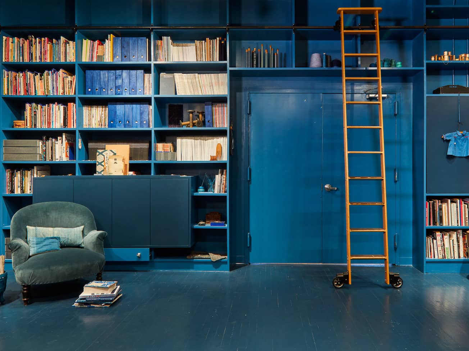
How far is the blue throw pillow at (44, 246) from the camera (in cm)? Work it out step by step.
Edge pixels: (29, 247), (60, 243)
Actual size ≈ 30.6 cm
Apparent size = sqrt((60 - 29)^2 + (247 - 243)^2) = 31 px
Focal length ≈ 380 px
Distance from the camera = focal length * actual size / apparent size = 380 * 30.6 / 31 = 375.1 cm
